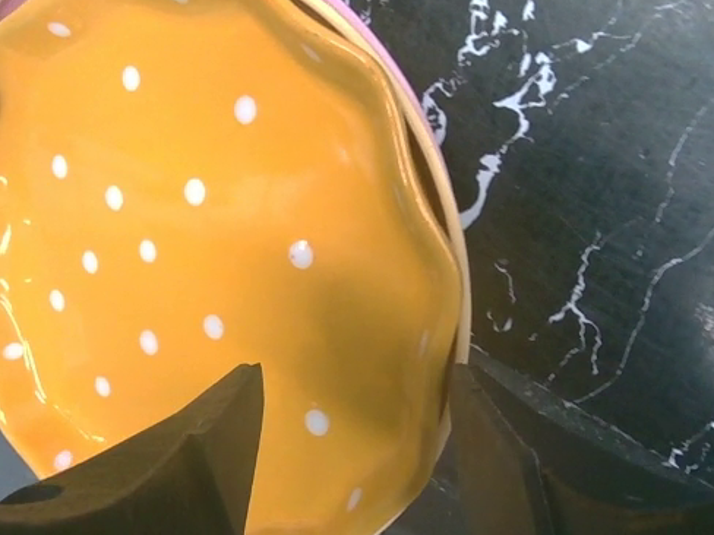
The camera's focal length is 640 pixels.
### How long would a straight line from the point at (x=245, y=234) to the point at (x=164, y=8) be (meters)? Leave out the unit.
0.067

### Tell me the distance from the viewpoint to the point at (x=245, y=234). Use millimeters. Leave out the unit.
189

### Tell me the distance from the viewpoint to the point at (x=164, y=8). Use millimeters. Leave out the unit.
181

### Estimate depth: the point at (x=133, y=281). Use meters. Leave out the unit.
0.212

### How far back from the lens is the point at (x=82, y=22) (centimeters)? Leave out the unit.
19.3

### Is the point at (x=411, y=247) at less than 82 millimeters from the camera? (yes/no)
no

